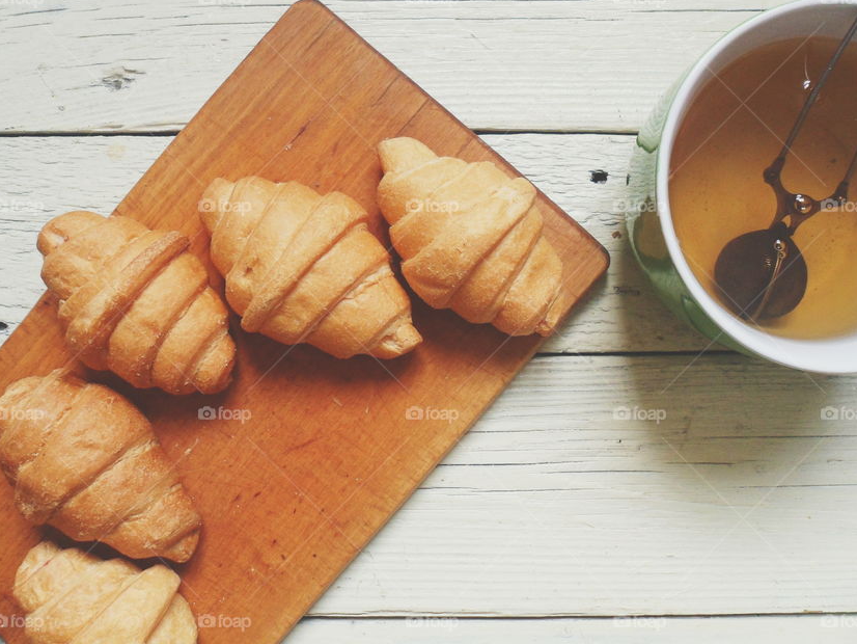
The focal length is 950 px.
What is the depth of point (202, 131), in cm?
36.8
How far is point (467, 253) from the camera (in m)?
0.33
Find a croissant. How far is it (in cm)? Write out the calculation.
Position in the image: (305, 268)
Endpoints: (205, 191), (413, 347)
Size in pixels = sqrt((413 - 205)^2 + (347 - 191)^2) = 260 px
True size: about 9.3 cm
Distance from the camera = focal length * true size / size in pixels = 950 * 9.3 / 260 = 34.0 cm
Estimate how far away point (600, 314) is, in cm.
37.9
